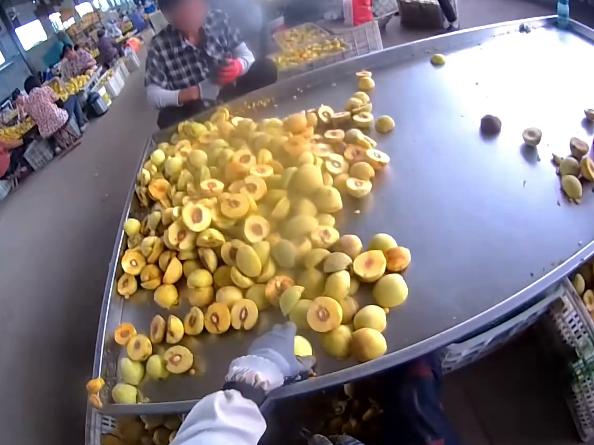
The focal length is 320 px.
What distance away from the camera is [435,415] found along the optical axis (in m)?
0.410

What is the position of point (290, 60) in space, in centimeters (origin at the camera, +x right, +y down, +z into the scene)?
(-3.4, -98.8, 179.2)

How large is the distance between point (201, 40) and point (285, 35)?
1.261 metres

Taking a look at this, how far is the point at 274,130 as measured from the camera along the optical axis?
37.18 inches

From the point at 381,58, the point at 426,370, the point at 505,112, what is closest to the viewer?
the point at 426,370

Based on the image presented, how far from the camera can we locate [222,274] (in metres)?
0.679

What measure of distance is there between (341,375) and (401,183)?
1.600 feet

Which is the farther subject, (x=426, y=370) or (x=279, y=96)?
(x=279, y=96)

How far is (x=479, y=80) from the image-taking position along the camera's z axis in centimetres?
94.7

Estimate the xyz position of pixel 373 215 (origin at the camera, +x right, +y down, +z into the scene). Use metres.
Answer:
(0.178, -0.015, 0.735)

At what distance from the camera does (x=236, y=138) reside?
37.35 inches

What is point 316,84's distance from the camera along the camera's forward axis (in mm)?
1185

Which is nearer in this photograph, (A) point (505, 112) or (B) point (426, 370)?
(B) point (426, 370)

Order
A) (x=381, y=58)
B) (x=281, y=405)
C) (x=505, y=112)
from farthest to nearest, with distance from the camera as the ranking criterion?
(x=381, y=58) → (x=505, y=112) → (x=281, y=405)

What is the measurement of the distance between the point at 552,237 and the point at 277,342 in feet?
1.925

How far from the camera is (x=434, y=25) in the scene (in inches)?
88.03

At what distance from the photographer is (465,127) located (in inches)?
32.49

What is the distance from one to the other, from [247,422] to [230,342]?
286mm

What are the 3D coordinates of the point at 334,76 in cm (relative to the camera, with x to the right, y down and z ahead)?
(15.5, -58.0, 118.8)

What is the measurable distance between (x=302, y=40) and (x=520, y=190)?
196.1 centimetres

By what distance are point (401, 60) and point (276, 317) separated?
109.7 centimetres

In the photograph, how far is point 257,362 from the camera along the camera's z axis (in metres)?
0.428
